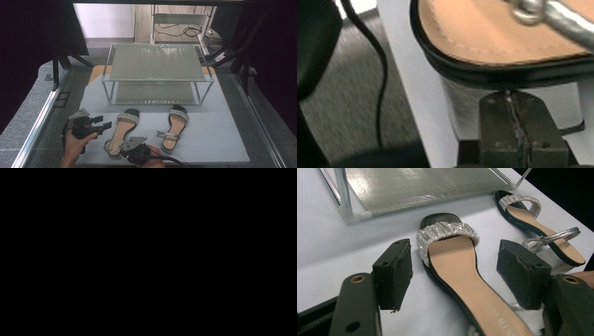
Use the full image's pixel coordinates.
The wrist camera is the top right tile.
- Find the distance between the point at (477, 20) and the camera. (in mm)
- Approximately 113 millimeters
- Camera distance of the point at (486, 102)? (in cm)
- Approximately 9.7 centimeters
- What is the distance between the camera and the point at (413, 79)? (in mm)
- Approximately 165 millimeters
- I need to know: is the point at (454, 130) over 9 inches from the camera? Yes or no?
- No
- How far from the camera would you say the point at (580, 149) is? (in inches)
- Approximately 4.9 inches
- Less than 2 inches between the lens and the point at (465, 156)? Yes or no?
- No
